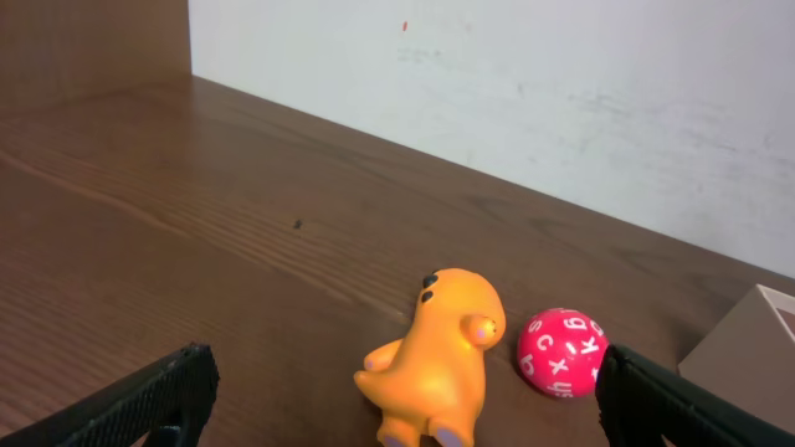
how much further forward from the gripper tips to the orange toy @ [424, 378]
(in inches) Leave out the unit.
3.6
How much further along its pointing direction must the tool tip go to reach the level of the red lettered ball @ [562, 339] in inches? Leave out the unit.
5.8
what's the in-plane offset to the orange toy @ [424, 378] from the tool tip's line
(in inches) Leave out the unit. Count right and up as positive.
(+0.5, -4.0)
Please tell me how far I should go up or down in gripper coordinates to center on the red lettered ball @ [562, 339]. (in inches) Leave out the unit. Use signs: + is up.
-4.9
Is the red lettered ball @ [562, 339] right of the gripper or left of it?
right
